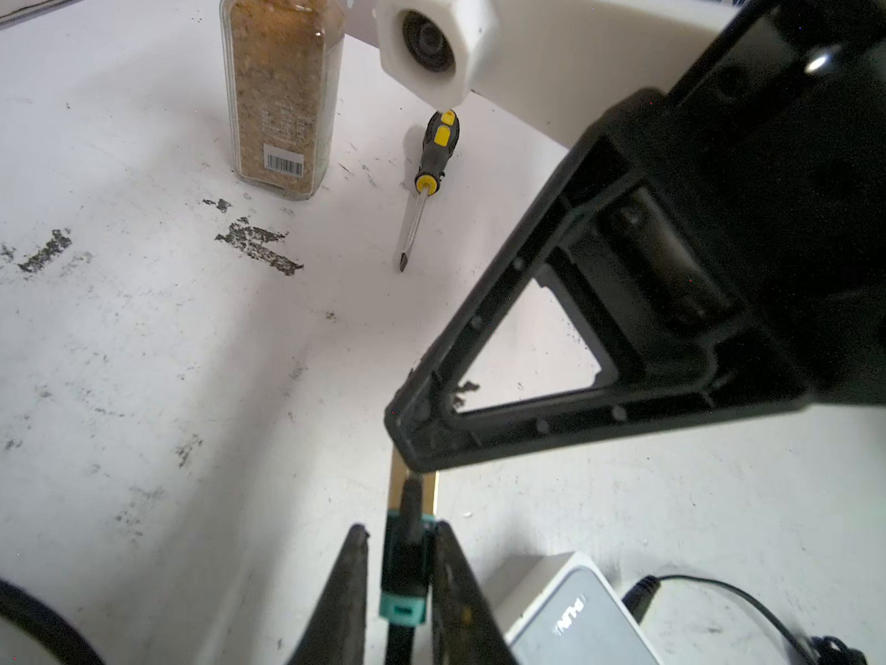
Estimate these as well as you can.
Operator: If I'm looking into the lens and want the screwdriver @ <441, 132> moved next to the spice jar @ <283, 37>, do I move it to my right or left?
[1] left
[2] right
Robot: 2
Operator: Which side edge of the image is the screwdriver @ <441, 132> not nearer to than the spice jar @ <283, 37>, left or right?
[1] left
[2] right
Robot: 1
